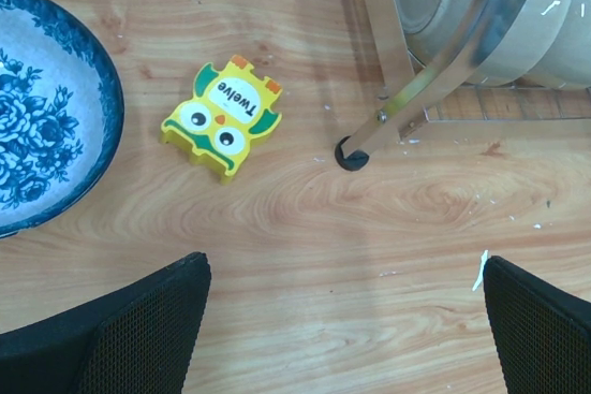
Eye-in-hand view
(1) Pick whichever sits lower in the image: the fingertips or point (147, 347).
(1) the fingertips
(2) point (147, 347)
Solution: (2) point (147, 347)
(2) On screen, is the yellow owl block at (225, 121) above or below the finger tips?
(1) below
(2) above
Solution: (2) above
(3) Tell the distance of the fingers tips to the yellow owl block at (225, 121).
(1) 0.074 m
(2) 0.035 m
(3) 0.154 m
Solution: (3) 0.154 m
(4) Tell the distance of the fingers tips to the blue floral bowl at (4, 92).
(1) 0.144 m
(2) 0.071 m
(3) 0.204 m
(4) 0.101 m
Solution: (3) 0.204 m
